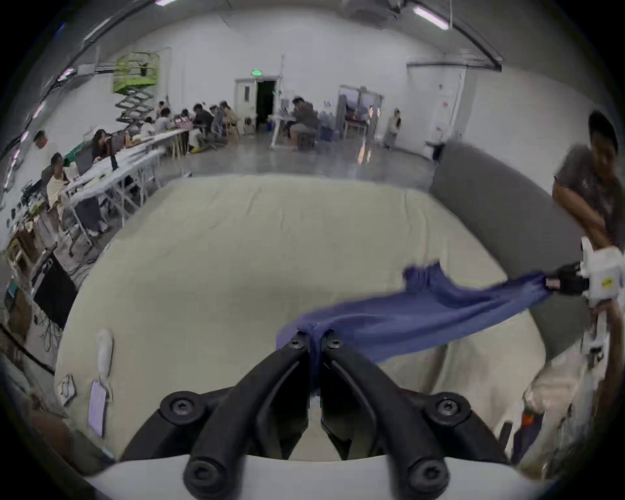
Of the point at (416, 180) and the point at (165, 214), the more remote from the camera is the point at (416, 180).
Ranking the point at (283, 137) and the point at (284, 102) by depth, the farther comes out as the point at (284, 102).
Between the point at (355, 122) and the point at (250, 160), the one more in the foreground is the point at (250, 160).
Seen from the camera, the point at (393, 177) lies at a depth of 10.5 feet.
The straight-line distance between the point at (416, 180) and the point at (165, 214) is 13.7 feet.
